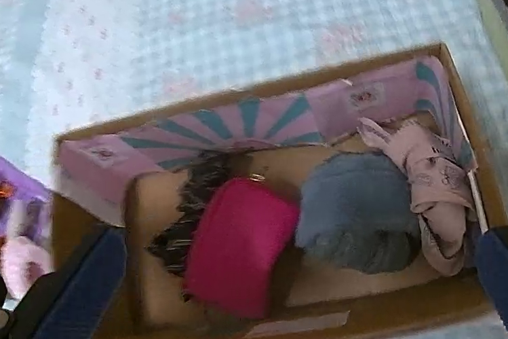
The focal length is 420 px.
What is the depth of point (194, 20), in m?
0.448
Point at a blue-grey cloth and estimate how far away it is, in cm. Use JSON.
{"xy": [356, 221], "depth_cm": 26.3}
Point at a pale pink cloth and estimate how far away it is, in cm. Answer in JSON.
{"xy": [439, 187], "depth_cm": 24.3}
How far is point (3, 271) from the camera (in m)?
0.336
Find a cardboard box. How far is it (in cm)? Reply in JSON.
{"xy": [119, 172], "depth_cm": 35.1}
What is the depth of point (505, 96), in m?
0.330
